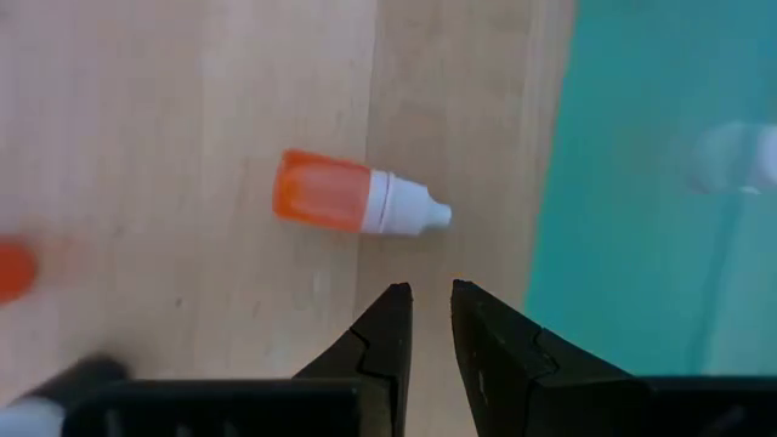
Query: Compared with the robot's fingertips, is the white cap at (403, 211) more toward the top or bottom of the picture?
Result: top
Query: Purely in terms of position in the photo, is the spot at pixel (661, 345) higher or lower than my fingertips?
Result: lower
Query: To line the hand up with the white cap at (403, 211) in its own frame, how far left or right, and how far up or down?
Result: left 0.007 m; up 0.021 m
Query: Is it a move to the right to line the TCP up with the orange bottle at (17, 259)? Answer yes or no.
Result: no
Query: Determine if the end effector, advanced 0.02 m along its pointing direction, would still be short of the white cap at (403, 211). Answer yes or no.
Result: no
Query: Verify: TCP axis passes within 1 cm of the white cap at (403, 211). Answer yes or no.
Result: no
